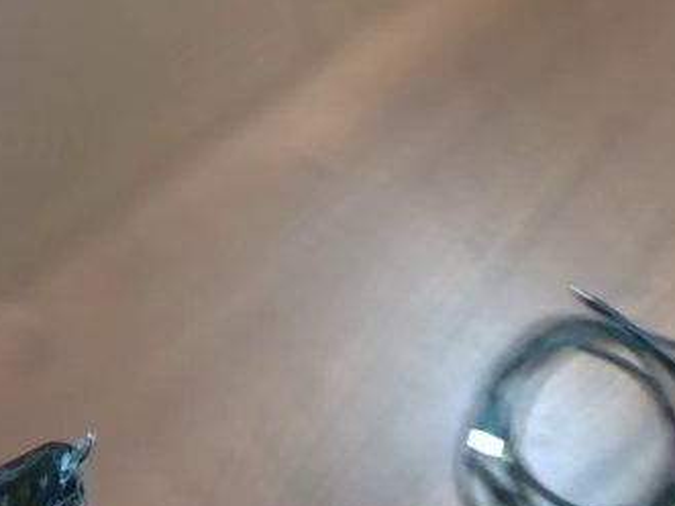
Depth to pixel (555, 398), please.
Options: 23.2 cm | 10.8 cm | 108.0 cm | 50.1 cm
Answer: 50.1 cm
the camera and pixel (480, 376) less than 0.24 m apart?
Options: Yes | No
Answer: No
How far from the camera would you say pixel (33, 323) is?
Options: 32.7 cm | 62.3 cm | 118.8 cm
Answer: 62.3 cm
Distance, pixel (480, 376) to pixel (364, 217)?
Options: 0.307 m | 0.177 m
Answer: 0.177 m
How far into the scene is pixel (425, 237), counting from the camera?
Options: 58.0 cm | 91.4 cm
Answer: 58.0 cm
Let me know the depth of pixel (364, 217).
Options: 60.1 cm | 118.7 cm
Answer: 60.1 cm
